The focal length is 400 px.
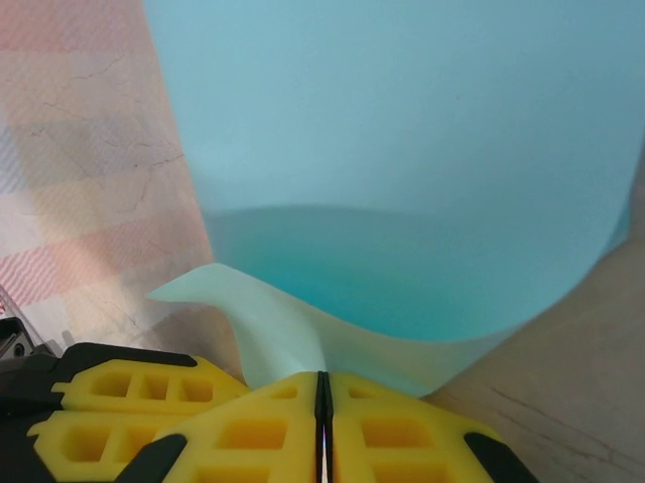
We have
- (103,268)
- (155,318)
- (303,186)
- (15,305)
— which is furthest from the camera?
(15,305)

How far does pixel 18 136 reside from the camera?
22.5 cm

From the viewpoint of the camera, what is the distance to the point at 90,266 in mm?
210

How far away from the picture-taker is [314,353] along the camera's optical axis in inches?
3.84

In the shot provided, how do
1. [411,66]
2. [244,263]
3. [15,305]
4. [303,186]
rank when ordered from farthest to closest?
[15,305] > [244,263] > [303,186] > [411,66]

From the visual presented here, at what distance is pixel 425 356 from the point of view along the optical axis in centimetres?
7.7

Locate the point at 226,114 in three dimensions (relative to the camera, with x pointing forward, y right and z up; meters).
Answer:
(0.095, -0.022, 0.031)

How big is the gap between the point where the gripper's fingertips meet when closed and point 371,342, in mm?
19

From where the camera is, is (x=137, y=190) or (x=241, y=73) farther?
(x=137, y=190)

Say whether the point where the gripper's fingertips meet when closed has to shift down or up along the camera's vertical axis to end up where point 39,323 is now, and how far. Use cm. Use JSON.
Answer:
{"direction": "down", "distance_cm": 4.6}

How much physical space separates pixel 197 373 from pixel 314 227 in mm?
69

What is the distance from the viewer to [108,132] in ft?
0.468

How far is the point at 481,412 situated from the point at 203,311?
0.095 meters

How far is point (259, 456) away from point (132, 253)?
5.06 inches

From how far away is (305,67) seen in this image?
7.5 centimetres

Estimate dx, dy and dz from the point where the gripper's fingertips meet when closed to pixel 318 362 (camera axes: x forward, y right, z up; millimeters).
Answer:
(4, -1, 6)

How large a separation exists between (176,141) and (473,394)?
0.098 meters

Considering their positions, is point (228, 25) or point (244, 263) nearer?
point (228, 25)

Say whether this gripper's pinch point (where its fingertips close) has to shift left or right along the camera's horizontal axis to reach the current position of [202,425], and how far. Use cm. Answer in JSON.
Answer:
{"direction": "left", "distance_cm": 2.1}

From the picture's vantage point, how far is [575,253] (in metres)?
0.054

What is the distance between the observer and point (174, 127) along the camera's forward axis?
0.112 meters

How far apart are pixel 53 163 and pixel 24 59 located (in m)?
0.047

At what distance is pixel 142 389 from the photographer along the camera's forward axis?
0.114 metres

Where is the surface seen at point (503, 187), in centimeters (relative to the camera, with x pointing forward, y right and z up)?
(5.8, 2.7, 0.8)

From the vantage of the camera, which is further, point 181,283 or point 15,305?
point 15,305

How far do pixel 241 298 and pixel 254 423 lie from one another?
0.156 ft

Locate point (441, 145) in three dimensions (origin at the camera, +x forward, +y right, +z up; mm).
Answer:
(62, 19, 15)
